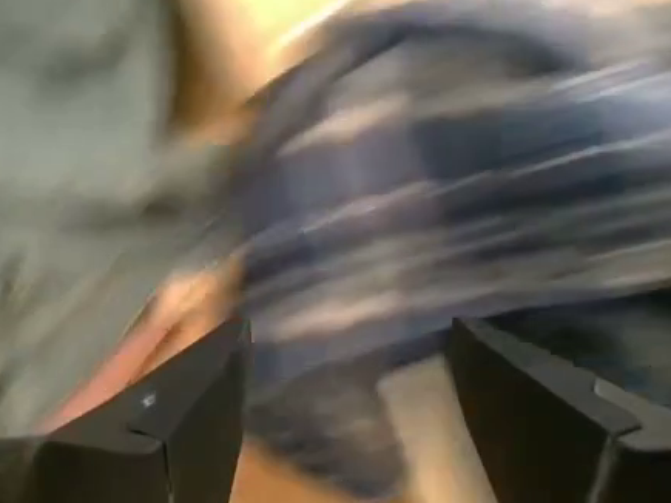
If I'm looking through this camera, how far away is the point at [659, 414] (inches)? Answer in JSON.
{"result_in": 2.6}
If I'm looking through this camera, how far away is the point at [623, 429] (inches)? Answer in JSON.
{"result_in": 2.4}
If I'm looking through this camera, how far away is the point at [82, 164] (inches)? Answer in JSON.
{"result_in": 13.3}
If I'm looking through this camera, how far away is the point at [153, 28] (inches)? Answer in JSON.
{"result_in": 15.4}
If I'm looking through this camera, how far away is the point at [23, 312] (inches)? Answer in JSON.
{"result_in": 13.1}
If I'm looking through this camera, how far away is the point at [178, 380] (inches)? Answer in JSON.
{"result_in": 2.9}
